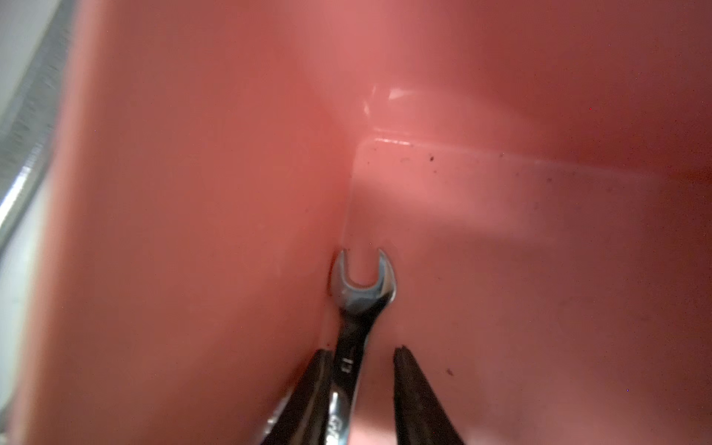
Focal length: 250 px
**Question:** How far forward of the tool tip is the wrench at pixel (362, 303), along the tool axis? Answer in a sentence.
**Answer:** The wrench at pixel (362, 303) lies ahead of the gripper tips, along the gripper axis, by 0.4 inches.

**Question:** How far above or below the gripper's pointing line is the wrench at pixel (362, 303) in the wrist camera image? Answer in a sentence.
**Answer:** The end-effector-frame vertical offset from the gripper line to the wrench at pixel (362, 303) comes out to 0.8 inches up.

